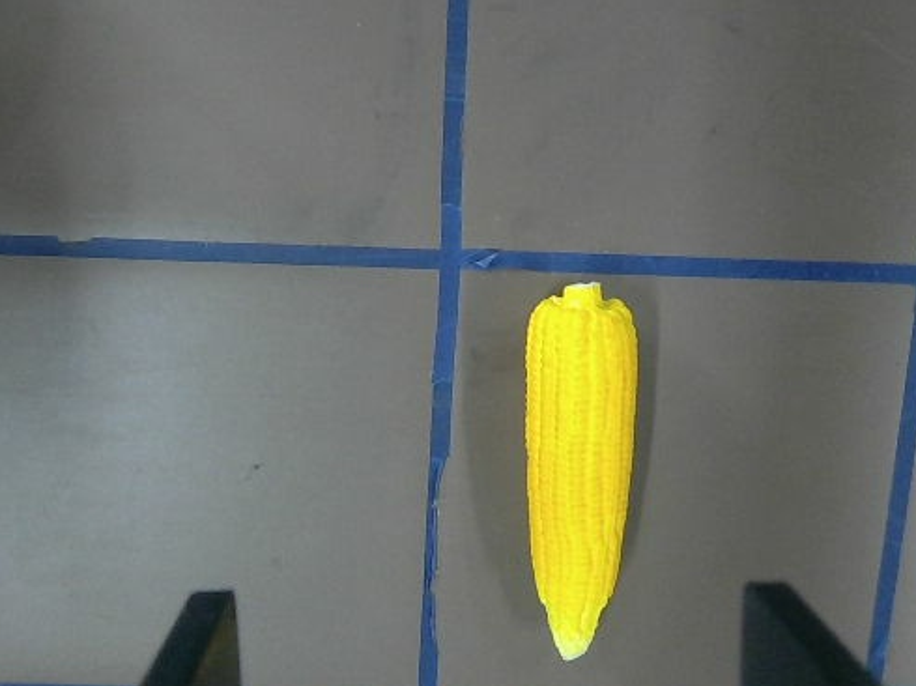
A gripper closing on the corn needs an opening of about 47 mm.
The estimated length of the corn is 183 mm.
